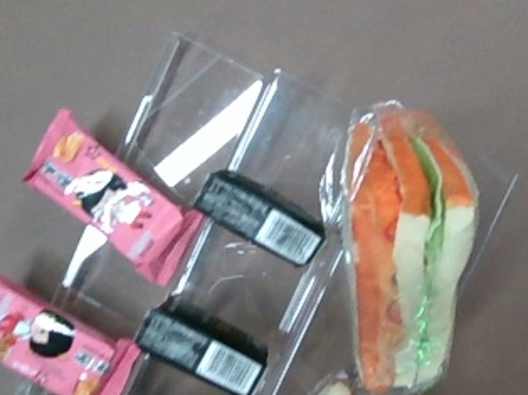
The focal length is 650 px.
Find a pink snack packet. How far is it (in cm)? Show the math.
Pixel: (74, 172)
Opposite edges: (42, 143), (184, 254)
Apparent size = √((184 - 42)² + (254 - 143)²) = 180 px
Real size ≈ 11.9 cm
Distance from the camera = focal length · real size / apparent size = 650 · 11.9 / 180 = 43.0 cm
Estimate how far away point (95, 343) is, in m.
0.44
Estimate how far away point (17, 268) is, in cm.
49.7
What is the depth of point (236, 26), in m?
0.49
